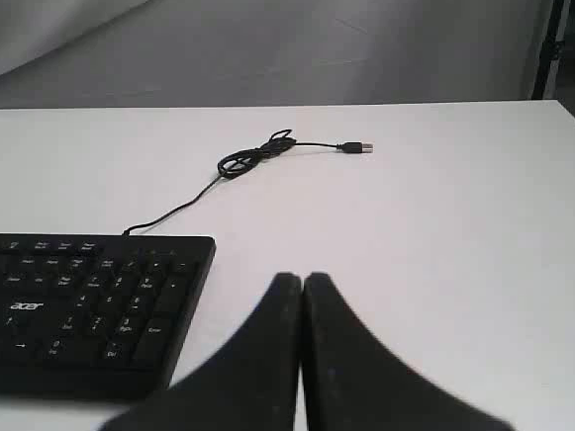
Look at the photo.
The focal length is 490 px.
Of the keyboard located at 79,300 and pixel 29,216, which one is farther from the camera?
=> Pixel 29,216.
